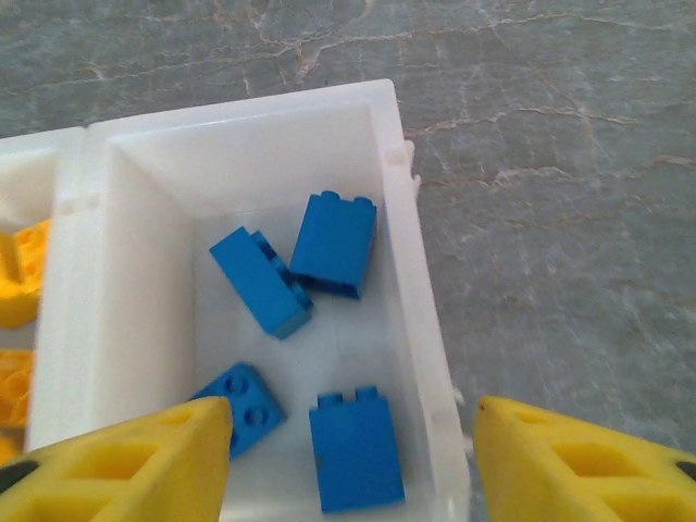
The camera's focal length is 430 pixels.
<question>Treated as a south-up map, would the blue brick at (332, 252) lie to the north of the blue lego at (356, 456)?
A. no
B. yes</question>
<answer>A</answer>
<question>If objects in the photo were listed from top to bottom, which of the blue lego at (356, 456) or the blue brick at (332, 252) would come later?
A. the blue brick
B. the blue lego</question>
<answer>B</answer>
